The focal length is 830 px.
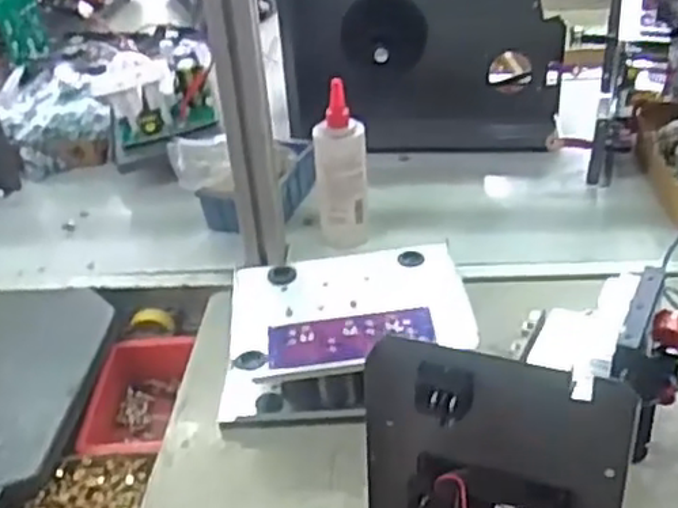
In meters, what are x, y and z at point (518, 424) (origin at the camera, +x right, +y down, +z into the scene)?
(0.101, 0.096, 0.464)

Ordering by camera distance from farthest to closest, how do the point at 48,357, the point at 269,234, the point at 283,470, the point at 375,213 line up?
the point at 375,213, the point at 269,234, the point at 48,357, the point at 283,470

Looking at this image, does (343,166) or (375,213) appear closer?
(343,166)

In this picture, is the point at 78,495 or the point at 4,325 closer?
the point at 78,495

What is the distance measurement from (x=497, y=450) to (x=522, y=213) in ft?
1.707

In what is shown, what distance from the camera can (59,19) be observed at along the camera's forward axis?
1.603m

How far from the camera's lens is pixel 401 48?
105.4 centimetres

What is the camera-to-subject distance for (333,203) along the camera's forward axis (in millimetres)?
853

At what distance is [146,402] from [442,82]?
54.0 centimetres

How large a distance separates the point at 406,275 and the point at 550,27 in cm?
46.5

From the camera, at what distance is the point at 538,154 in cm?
104.2

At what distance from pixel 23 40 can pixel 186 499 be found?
0.984 metres

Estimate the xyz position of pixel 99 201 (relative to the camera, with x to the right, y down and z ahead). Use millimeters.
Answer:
(-301, -66, 1061)

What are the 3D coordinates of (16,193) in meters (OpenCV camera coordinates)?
(-0.400, -0.075, 1.052)

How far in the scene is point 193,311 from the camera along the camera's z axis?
878mm

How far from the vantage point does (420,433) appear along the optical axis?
0.502 meters

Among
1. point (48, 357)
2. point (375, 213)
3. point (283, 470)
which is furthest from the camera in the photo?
point (375, 213)

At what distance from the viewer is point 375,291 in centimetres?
72.5

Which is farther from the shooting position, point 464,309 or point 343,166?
point 343,166

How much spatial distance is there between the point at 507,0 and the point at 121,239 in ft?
1.791

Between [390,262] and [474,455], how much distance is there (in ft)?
0.963

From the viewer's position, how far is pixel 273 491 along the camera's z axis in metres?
0.643

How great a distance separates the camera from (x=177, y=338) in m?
0.858
